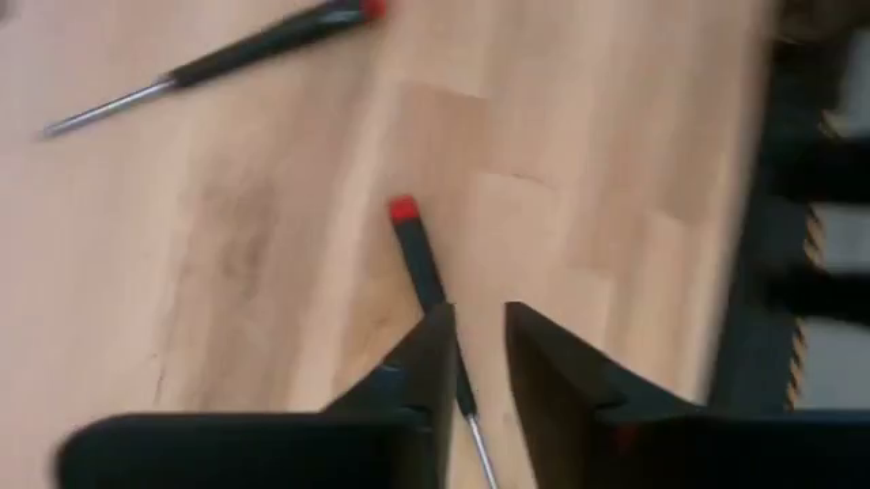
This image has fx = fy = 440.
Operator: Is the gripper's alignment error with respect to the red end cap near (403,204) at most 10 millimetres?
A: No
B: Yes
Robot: A
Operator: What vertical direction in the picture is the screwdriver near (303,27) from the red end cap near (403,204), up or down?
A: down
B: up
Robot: B
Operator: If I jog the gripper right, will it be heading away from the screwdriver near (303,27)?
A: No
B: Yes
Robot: B
